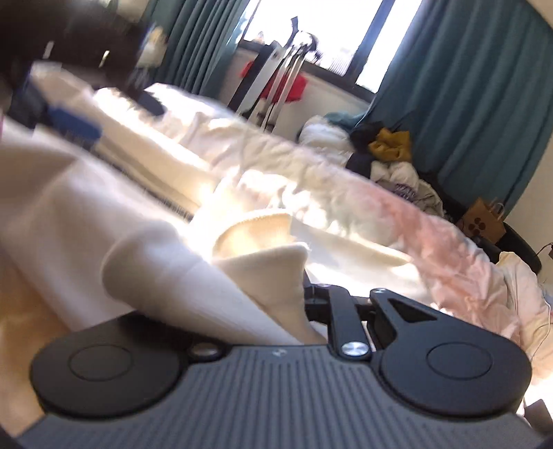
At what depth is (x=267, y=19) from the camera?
142.7 cm

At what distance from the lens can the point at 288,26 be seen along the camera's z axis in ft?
3.58

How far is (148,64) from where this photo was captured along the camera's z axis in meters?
1.33

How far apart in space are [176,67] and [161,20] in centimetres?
44.5

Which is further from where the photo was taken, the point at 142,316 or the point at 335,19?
the point at 335,19

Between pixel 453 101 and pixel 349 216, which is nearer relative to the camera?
pixel 349 216

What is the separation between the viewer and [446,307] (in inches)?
13.14

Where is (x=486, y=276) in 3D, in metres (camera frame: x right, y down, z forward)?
(0.470, 0.140, 0.437)

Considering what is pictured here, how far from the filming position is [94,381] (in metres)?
0.04

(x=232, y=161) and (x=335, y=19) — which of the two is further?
(x=335, y=19)

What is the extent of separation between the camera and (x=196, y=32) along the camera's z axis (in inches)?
52.97

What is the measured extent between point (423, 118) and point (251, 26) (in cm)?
132.5

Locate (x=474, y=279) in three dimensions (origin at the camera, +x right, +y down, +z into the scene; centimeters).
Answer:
(41.9, 14.2, 43.0)

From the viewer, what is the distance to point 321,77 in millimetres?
1489

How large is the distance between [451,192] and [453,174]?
5.14 inches

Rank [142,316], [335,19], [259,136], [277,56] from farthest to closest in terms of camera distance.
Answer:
[335,19]
[277,56]
[259,136]
[142,316]

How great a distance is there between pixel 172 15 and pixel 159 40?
0.876 ft

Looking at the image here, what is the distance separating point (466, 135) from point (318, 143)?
1.05 metres

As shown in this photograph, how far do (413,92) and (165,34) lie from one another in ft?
5.64

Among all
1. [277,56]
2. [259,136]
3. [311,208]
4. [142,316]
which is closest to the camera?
[142,316]

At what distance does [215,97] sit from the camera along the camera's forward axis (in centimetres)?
160.3

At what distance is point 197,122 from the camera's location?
18.46 inches

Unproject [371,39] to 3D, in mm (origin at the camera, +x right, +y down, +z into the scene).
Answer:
(601, -1176, 1350)
